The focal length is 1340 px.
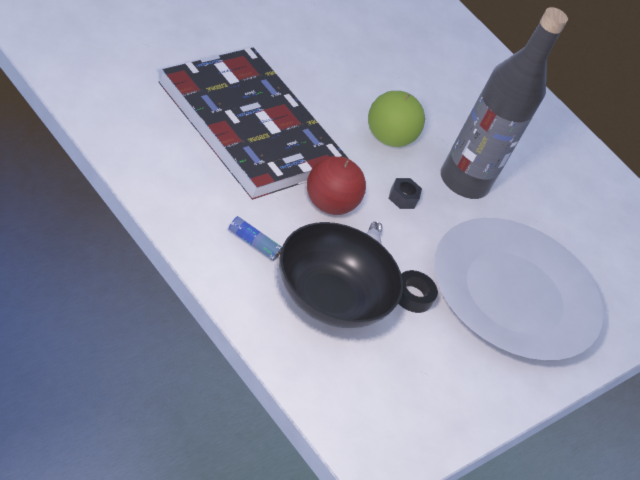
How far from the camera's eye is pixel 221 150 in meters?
1.755

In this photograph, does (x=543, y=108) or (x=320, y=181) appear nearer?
(x=320, y=181)

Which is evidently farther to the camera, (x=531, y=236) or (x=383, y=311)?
(x=531, y=236)

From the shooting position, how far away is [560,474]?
9.245 feet

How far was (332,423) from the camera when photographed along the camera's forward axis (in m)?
1.530

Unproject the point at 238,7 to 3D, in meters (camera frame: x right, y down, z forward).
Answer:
(-0.121, -0.345, 1.992)

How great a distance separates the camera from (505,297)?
175.1 cm

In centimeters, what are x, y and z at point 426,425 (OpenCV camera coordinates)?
(12.5, 21.7, 157.1)

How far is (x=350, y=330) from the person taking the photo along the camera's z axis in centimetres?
163.3

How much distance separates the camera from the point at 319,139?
71.37 inches

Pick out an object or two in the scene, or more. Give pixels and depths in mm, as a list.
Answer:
- book (250, 120): 1795 mm

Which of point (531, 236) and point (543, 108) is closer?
point (531, 236)

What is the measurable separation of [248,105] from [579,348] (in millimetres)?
544

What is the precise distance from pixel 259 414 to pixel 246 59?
1001 mm

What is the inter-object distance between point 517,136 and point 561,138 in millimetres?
256

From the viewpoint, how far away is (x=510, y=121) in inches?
69.35

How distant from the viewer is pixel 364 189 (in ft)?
5.686

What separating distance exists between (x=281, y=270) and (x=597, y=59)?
252.5 centimetres
